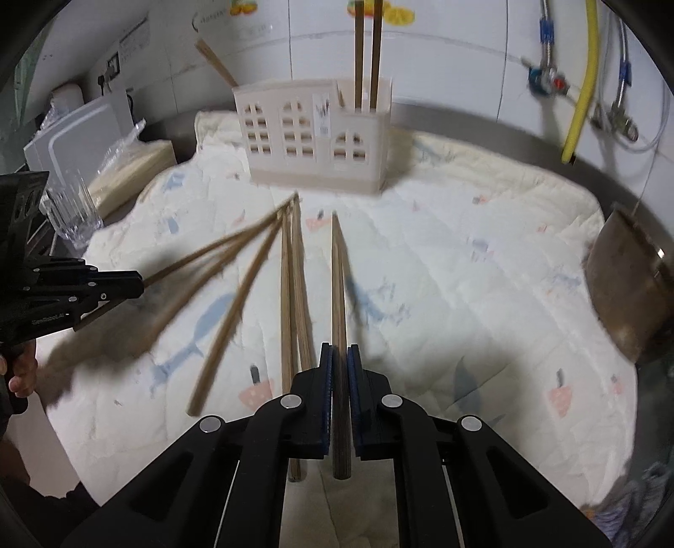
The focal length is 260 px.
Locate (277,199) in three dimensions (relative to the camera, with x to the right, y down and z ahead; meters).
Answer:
(-0.072, -0.107, 0.301)

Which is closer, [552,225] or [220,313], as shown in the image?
[220,313]

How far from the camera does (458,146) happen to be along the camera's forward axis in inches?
11.69

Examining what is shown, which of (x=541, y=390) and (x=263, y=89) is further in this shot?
(x=263, y=89)

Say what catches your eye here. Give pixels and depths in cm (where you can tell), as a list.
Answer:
- separate chopstick (338, 278): 19.7 cm
- clear glass (74, 211)

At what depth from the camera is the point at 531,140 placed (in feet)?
0.797

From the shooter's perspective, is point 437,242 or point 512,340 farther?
point 437,242

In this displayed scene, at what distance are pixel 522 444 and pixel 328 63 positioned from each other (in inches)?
19.65

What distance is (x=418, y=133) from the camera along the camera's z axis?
0.308 metres

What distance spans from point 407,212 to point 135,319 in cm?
29.7

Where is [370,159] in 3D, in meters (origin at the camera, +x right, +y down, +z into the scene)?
(0.038, -0.142, 0.264)

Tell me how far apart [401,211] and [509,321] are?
0.166 meters

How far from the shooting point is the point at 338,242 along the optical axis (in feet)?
0.768

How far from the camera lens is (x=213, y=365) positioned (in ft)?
0.502

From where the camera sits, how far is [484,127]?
0.265 meters

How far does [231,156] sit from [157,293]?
0.313 meters

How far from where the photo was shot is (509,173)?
0.281 m

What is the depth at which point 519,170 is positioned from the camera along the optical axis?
273mm
